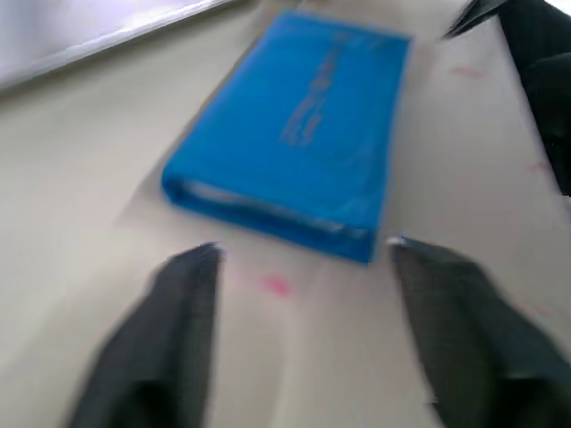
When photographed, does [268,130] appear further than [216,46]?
No

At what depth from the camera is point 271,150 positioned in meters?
0.175

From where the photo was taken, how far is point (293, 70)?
226 mm

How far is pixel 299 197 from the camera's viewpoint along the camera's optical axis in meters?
0.158

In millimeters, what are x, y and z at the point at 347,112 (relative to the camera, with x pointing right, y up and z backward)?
(30, 49, -203)

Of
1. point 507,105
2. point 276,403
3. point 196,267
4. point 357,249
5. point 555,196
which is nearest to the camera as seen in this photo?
point 196,267

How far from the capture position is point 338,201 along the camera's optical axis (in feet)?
0.522

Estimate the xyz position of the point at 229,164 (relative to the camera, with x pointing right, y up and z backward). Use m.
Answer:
(-0.023, 0.020, -0.166)

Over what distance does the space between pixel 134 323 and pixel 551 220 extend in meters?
0.213

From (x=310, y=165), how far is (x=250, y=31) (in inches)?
6.35

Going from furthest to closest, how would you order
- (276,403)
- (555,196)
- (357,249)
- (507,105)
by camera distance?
(507,105) > (555,196) > (357,249) > (276,403)

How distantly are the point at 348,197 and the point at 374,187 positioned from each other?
1.3 cm

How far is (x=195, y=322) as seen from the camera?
0.068 m

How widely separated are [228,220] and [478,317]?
0.120 meters

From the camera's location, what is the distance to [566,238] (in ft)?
0.663

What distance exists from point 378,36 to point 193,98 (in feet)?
0.417

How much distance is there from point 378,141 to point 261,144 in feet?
0.178

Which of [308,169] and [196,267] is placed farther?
[308,169]

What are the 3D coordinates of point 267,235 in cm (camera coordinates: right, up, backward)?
(-0.8, -1.0, -17.7)

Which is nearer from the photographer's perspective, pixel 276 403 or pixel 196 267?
pixel 196 267

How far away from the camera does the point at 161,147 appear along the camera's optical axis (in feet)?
0.646

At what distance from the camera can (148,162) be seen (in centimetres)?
19.0

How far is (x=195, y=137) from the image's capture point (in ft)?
0.572
